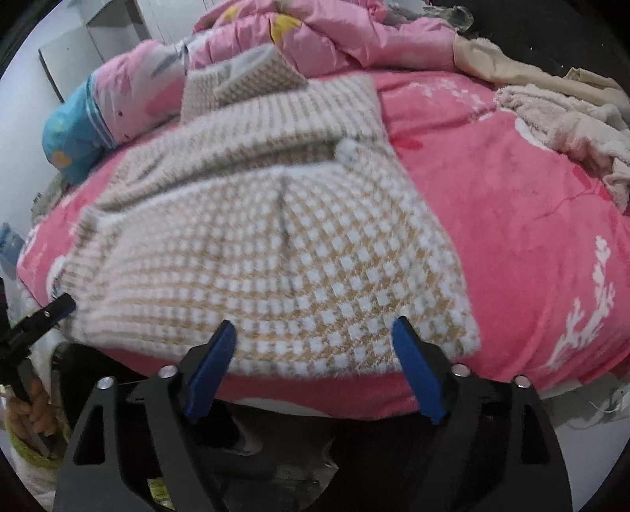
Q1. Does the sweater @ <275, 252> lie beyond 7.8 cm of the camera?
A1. Yes

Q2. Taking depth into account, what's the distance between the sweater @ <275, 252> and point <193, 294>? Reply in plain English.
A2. It comes to 6.5 cm.

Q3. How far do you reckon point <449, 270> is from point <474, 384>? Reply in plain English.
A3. 6.7 cm

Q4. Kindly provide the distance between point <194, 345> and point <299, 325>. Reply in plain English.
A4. Around 7.2 cm, point to point.

